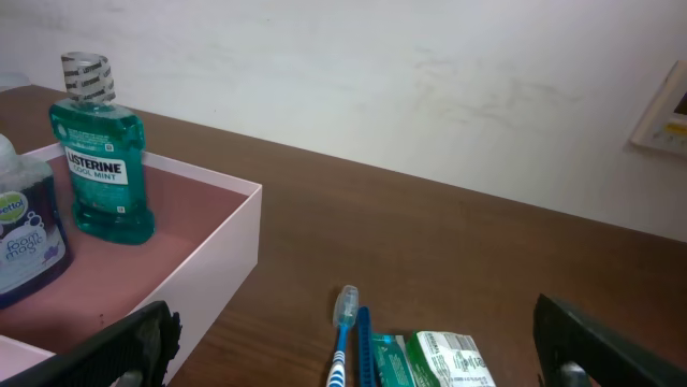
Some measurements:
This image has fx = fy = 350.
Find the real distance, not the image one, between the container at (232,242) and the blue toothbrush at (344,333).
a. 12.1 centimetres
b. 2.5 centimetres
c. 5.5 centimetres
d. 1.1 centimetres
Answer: a
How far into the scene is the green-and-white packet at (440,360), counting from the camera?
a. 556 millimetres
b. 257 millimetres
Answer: b
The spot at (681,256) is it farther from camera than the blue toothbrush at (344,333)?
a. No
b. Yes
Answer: b
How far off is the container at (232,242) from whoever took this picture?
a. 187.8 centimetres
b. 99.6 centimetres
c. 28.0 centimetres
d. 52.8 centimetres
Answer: c
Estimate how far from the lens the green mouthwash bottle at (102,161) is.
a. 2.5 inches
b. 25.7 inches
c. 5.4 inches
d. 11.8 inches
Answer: d
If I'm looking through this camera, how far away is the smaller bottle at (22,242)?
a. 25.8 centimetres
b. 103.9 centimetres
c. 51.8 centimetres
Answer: a
